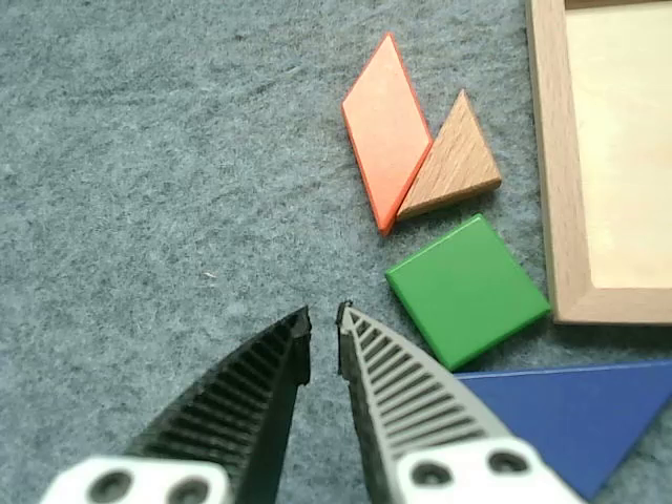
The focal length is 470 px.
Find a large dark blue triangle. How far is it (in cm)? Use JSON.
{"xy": [567, 411], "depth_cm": 12.7}
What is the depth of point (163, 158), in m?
0.184
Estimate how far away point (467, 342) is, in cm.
13.6
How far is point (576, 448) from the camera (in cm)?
12.4
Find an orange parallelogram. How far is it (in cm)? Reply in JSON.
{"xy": [387, 130], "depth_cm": 15.7}
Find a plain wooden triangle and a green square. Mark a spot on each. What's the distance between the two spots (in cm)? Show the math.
Plain wooden triangle: pixel (454, 162), depth ≈ 15.0 cm
Green square: pixel (467, 289), depth ≈ 14.0 cm
Gap across the image ≈ 3.9 cm
Depth gap = 15.0 - 14.0 = 1.0 cm
Straight-line distance = √(gap across the image² + depth gap²) = √(3.9² + 1.0²) = 4.0 cm
